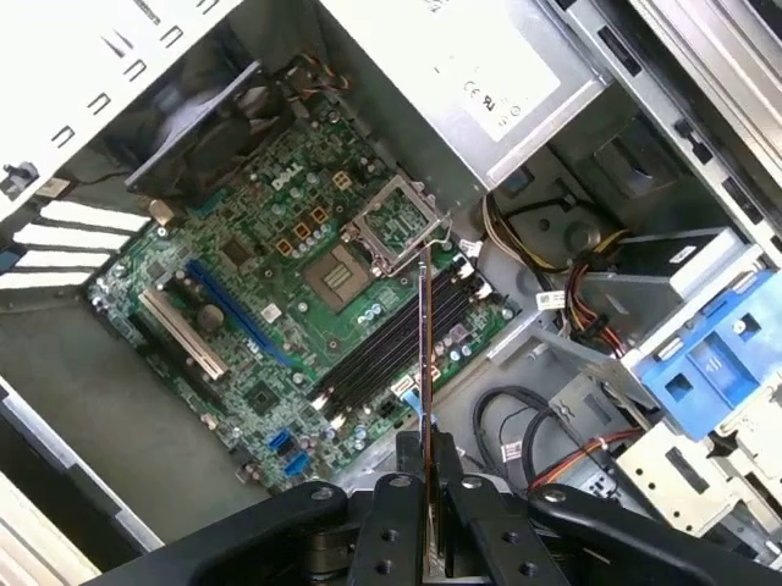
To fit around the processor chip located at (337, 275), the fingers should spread 4.1 cm.
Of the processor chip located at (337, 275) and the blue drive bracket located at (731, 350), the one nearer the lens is the blue drive bracket.
